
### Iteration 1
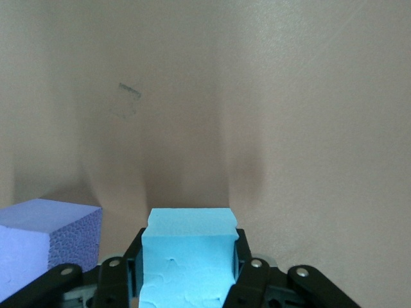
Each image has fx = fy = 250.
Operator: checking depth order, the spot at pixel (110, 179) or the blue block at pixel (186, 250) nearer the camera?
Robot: blue block at pixel (186, 250)
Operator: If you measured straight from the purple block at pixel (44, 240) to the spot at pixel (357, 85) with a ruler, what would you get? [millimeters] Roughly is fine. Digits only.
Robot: 234
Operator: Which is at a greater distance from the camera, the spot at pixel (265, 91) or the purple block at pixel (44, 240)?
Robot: spot at pixel (265, 91)
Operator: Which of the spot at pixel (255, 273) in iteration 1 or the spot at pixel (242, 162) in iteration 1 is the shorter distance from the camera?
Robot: spot at pixel (255, 273) in iteration 1

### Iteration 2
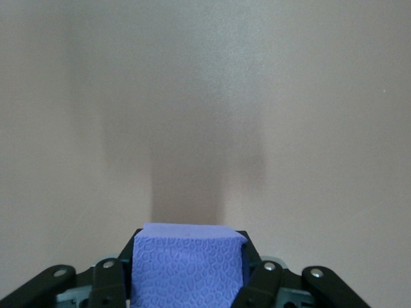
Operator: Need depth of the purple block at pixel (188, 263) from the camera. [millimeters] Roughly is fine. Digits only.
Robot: 127

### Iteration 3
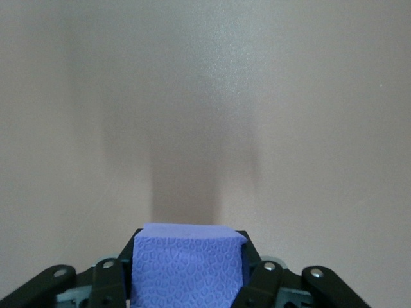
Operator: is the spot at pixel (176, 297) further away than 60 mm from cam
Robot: yes
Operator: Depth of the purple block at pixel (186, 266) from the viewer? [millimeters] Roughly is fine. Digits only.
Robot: 124

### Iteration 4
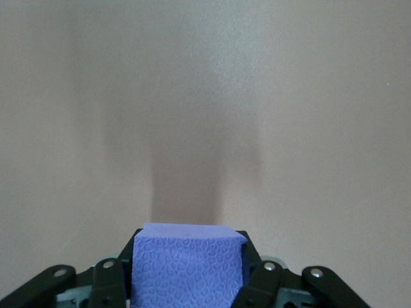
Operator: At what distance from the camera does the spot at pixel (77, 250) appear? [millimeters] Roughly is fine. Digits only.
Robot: 243
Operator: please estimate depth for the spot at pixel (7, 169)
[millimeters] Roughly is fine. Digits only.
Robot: 251
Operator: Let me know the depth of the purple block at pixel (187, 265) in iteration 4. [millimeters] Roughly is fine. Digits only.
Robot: 126

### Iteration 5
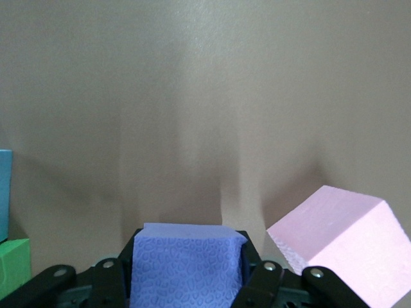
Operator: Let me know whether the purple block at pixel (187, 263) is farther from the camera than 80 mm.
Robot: yes
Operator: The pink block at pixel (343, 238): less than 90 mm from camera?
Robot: no

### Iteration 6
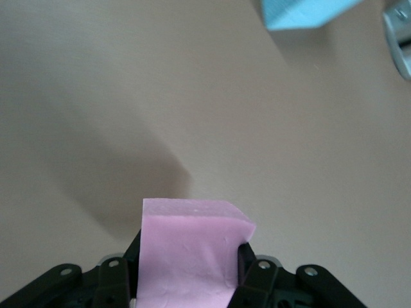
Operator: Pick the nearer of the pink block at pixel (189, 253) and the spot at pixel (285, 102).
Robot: pink block at pixel (189, 253)
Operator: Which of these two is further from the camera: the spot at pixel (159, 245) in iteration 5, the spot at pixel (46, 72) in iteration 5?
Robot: spot at pixel (46, 72) in iteration 5
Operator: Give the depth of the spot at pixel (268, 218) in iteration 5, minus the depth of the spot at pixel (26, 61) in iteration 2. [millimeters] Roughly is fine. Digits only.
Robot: -46
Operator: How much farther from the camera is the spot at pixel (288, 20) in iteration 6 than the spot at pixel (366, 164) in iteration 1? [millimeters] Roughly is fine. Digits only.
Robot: 48
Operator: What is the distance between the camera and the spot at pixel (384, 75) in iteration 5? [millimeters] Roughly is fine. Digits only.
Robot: 212
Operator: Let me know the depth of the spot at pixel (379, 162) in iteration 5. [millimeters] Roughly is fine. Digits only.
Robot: 214
